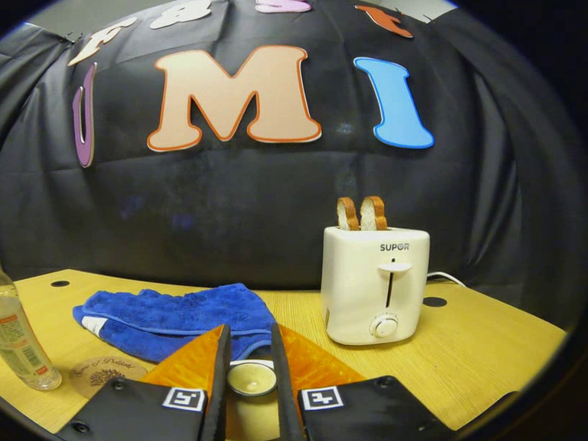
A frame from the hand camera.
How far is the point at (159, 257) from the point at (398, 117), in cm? 68.5 centimetres
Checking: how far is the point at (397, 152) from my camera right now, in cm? 46.2 centimetres
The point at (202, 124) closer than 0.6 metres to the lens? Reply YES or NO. YES
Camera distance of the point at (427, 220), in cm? 46.9 centimetres
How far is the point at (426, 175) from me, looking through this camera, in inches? 18.1 inches
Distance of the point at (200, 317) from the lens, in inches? 10.2 inches
